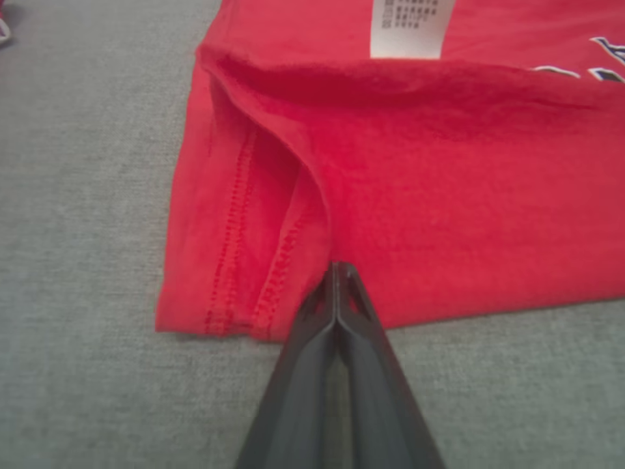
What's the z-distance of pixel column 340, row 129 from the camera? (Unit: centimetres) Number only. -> 12.2
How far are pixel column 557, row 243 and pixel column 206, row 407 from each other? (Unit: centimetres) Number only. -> 11.8
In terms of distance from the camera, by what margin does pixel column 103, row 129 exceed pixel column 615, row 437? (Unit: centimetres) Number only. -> 6.3
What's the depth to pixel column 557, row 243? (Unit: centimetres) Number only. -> 9.8
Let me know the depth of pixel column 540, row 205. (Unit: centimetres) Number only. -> 10.6
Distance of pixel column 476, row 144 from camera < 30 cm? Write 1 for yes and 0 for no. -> 1
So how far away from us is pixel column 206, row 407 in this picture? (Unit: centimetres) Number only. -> 8.3
